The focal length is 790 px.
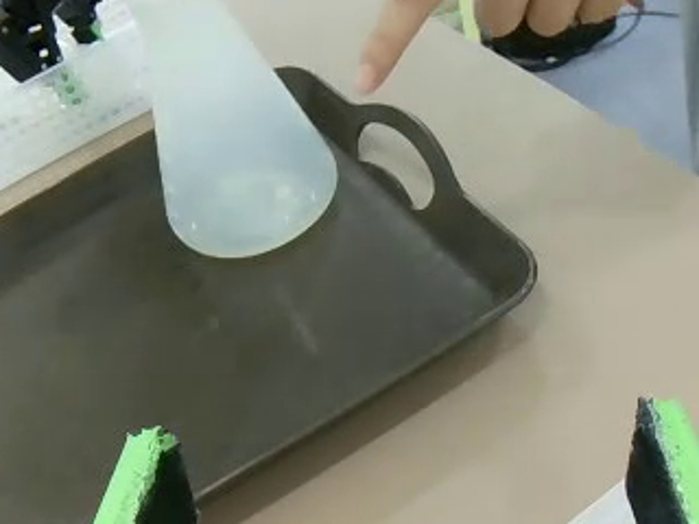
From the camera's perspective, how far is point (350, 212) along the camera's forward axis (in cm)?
46.0

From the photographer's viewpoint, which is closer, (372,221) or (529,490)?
(529,490)

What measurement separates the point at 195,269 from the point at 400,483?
0.192 metres

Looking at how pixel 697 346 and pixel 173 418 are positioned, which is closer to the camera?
pixel 697 346

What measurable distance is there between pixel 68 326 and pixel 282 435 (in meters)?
0.170

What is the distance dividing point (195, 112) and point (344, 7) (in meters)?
0.301

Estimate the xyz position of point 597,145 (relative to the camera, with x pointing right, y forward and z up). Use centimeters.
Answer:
(14.7, 45.2, 6.9)

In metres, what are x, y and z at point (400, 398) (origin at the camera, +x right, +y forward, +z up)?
(0.023, 0.363, -0.063)

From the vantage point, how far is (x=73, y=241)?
20.16 inches

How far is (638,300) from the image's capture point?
14.40 inches

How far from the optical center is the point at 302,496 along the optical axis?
0.340 metres

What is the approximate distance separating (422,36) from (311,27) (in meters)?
0.105

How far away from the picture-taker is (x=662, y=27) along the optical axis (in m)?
2.054

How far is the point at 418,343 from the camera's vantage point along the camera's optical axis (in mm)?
380

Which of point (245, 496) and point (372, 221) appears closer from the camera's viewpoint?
point (245, 496)

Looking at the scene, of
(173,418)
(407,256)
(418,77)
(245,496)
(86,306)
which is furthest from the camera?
(418,77)

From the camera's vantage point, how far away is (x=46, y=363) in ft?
1.430

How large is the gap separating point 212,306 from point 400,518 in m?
0.171

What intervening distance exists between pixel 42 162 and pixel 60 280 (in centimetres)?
14.7

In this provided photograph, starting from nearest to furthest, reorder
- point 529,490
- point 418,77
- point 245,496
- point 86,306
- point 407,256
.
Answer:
point 529,490 → point 245,496 → point 407,256 → point 86,306 → point 418,77

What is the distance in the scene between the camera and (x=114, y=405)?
400mm

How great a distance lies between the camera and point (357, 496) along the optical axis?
1.092 ft

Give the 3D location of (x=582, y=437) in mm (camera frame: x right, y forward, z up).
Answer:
(99, 324, -76)
